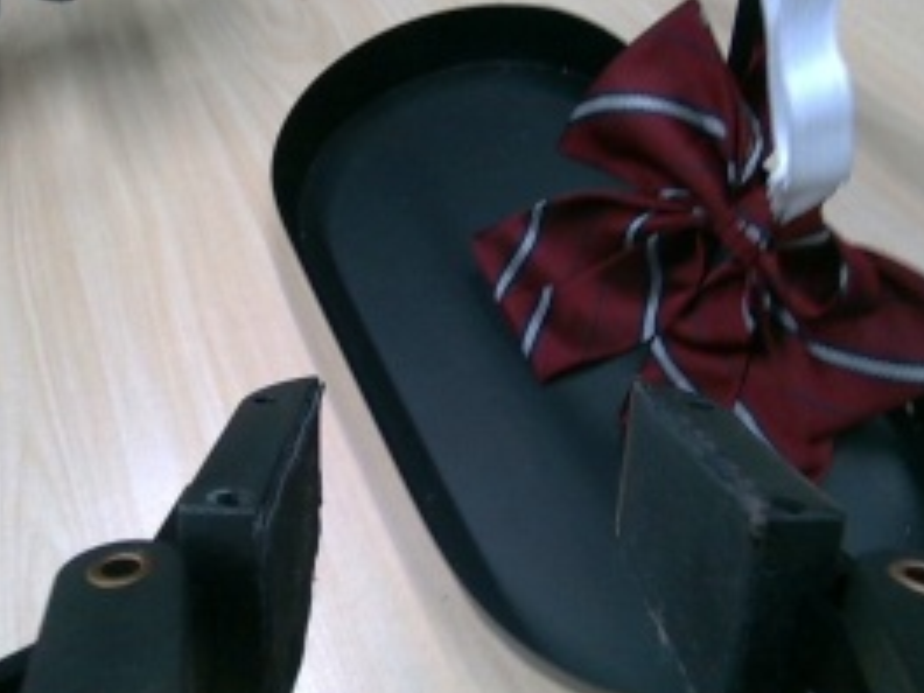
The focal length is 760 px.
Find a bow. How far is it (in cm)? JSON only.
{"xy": [789, 323], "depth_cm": 22.4}
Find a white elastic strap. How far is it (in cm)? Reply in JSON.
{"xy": [810, 166], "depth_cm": 13.6}
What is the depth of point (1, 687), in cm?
6.4
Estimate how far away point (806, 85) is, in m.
0.130
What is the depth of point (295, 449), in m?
0.086
